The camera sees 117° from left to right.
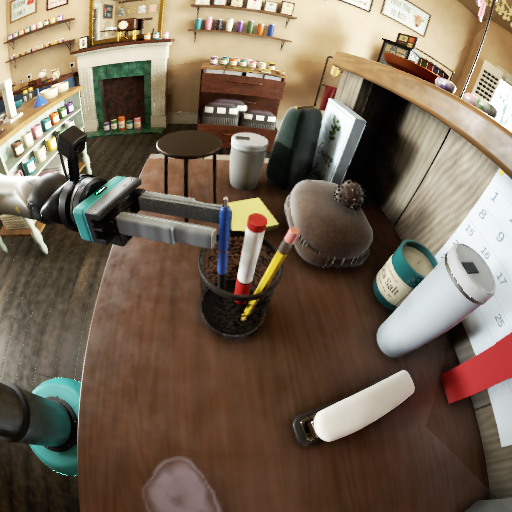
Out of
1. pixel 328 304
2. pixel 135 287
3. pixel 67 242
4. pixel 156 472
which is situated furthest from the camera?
pixel 67 242

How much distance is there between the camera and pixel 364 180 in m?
0.600

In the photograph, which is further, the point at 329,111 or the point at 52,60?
the point at 52,60

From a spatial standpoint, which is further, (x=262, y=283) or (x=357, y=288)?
(x=357, y=288)

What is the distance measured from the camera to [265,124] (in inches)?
91.42

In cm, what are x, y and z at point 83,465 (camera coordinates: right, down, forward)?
(-17.8, 21.6, 15.0)

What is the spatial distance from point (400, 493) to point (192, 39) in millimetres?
3556

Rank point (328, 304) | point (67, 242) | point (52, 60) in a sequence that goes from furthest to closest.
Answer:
1. point (52, 60)
2. point (67, 242)
3. point (328, 304)

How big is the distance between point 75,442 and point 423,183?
1.142 metres

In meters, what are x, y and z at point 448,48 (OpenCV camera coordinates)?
(2.923, -3.150, 2.046)

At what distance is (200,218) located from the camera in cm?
25.0

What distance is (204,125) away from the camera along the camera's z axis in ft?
7.270

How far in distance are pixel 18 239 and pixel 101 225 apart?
2061 mm

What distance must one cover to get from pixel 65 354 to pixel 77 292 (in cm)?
39.0

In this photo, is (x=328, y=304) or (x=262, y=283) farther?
(x=328, y=304)

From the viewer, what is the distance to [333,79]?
8.743ft

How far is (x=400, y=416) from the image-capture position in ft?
0.777

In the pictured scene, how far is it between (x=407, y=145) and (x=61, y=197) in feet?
1.966

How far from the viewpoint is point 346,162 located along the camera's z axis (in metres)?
0.430

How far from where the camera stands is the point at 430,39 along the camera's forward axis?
2008mm

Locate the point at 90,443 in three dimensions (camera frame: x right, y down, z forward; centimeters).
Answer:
(-17.2, 19.5, 16.9)

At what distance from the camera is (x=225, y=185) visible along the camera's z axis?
0.483 metres

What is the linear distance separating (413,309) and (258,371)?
0.619 ft
